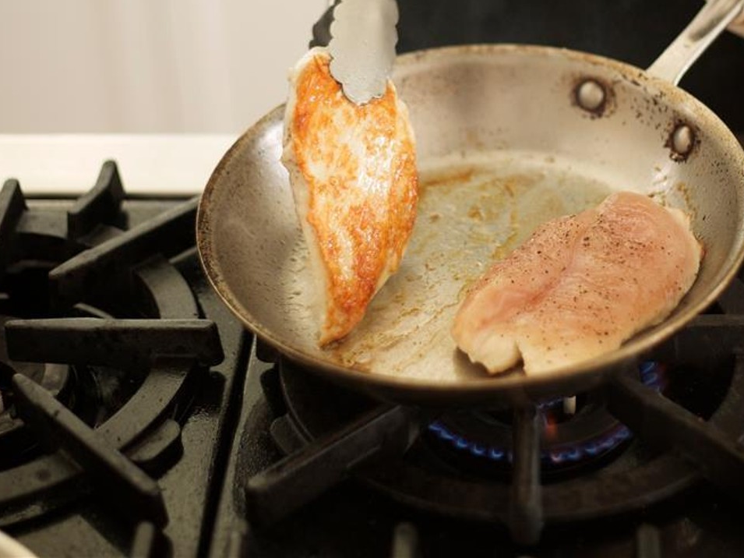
camera to the pan handle at (707,23) distance pls
Its depth is about 972 mm.
